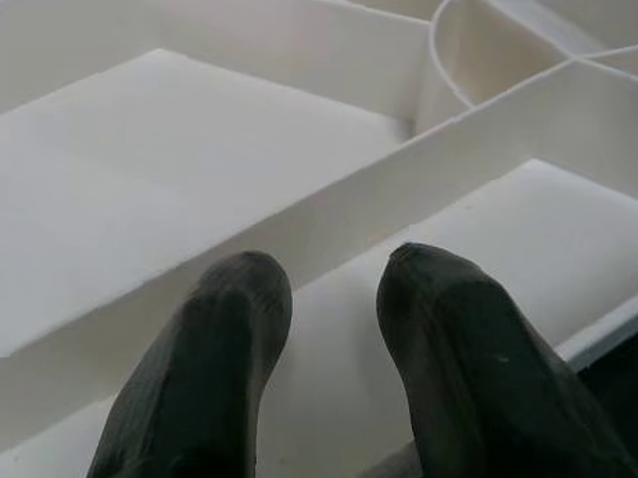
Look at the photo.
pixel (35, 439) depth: 0.114 metres
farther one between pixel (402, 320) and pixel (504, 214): pixel (504, 214)
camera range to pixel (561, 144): 0.152 metres
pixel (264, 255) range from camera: 0.098 metres
